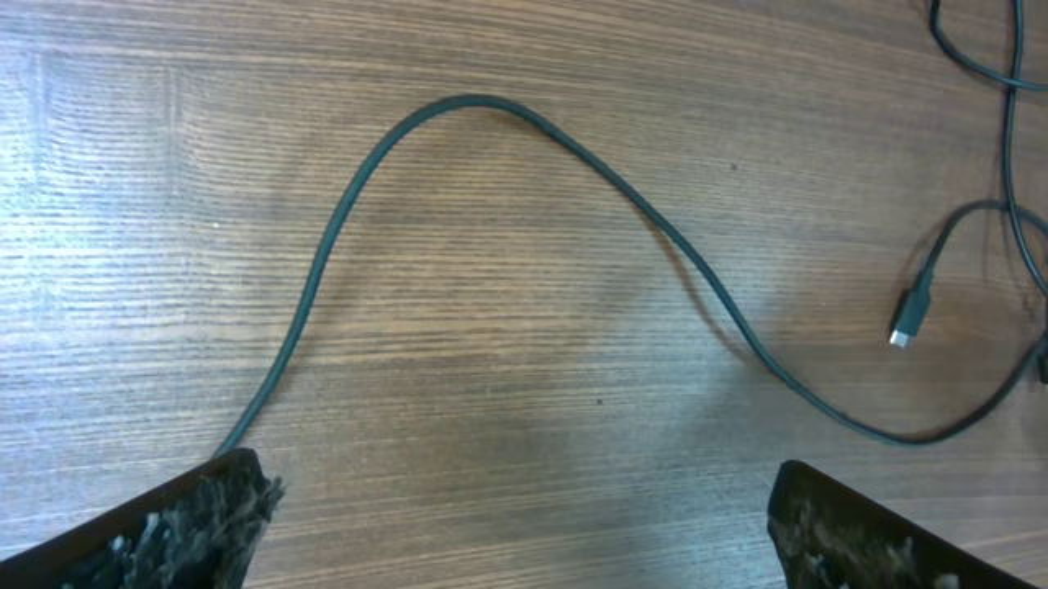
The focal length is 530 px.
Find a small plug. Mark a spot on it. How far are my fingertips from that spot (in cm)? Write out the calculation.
Where the fingertips would meet: at (519, 483), depth ~ 9.5 cm
Small plug: at (914, 303), depth ~ 27.6 cm
Forward = object depth - fingertip depth = 27.6 - 9.5 = 18.1 cm
Right of the fingertips ~ 20.5 cm
Down from the fingertips ~ -3.0 cm
Straight-line distance = sqrt(forward**2 + right**2 + down**2) = sqrt(18.1**2 + 20.5**2 + (-3.0)**2) = 27.5 cm
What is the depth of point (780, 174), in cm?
25.0
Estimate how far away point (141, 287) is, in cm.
17.7
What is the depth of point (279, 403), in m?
0.19
